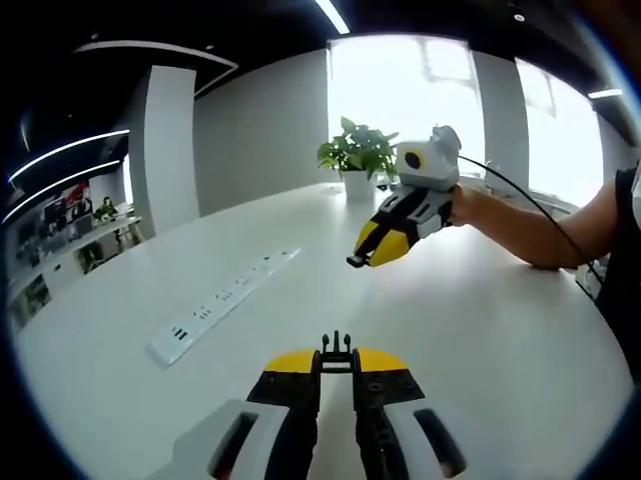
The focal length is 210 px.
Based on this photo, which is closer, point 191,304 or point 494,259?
point 191,304

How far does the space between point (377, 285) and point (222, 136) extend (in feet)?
10.401

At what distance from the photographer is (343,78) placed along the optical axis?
5.999ft

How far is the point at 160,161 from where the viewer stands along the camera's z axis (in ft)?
5.186

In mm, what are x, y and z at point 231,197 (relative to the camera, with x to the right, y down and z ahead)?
(-1423, -800, 2761)

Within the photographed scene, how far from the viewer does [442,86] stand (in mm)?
1501

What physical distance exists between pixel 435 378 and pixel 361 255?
0.153 metres

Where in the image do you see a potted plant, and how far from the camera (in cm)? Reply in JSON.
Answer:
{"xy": [360, 155], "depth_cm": 73.4}

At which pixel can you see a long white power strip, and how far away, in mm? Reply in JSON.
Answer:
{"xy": [219, 305], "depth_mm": 240}

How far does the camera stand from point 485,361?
0.454 ft

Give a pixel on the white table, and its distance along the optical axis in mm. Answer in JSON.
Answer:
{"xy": [480, 330], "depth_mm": 176}

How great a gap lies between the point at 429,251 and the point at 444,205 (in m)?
0.169

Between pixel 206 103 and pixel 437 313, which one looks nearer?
pixel 437 313

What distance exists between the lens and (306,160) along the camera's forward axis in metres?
2.274

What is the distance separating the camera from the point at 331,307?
0.785ft

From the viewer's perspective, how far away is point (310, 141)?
217.3cm

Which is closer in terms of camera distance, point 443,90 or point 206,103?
point 443,90

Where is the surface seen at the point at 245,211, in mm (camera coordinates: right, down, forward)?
(-345, -169, 808)

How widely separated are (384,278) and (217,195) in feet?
10.601

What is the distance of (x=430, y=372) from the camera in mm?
144
